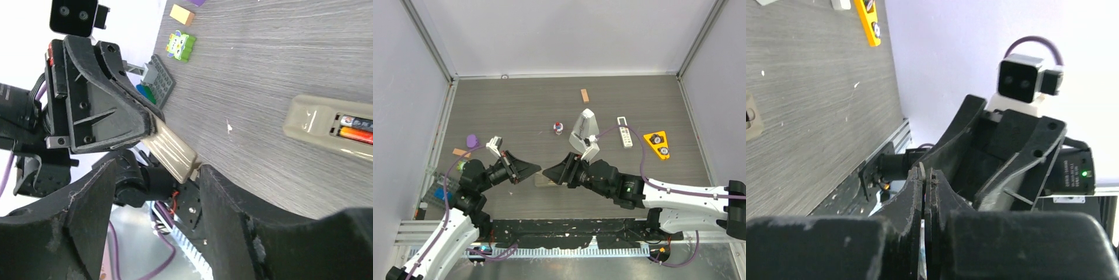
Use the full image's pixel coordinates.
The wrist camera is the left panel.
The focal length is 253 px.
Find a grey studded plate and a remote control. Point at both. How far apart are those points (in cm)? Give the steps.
Grey studded plate: pixel (161, 76), depth ≈ 55.3 cm
Remote control: pixel (315, 125), depth ≈ 25.4 cm
Offset across the image ≈ 20.2 cm
Depth offset = 55.3 - 25.4 = 29.9 cm
Total distance = √(offset across the image² + depth offset²) = √(20.2² + 29.9²) = 36.1 cm
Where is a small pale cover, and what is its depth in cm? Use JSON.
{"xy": [169, 153], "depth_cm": 15.5}
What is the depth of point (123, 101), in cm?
17.5
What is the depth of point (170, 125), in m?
0.52
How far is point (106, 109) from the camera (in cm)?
19.2
